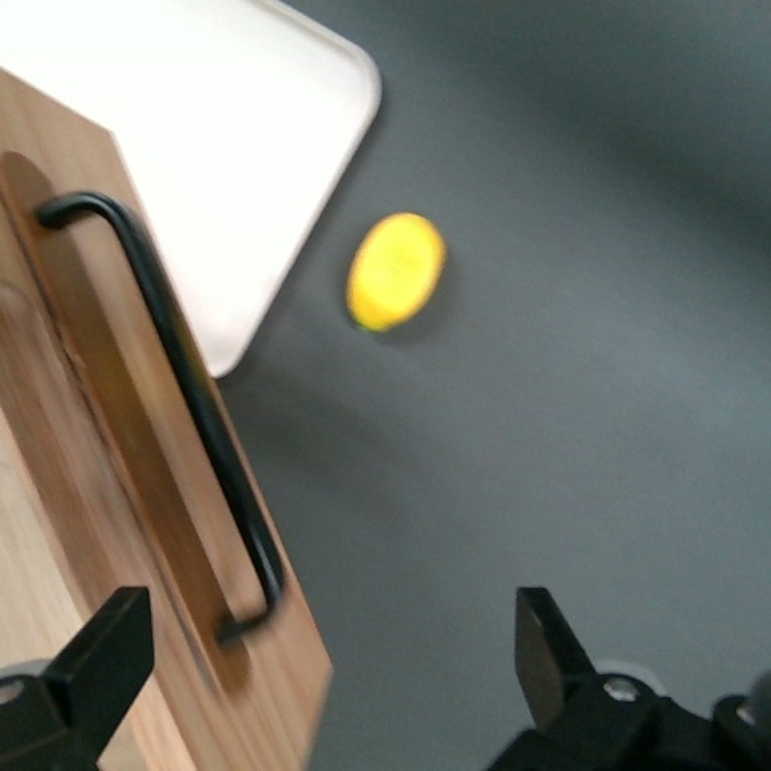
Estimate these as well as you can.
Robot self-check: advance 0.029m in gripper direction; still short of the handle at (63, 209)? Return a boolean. True
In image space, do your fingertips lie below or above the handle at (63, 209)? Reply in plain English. In the picture, the fingertips are below the handle at (63, 209).
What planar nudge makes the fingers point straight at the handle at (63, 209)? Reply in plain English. In the wrist camera view, aligning the jaws with the handle at (63, 209) takes a move of 0.084m to the left and 0.103m up.
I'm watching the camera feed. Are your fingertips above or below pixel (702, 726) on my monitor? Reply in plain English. In the 2D image, the fingertips are above pixel (702, 726).
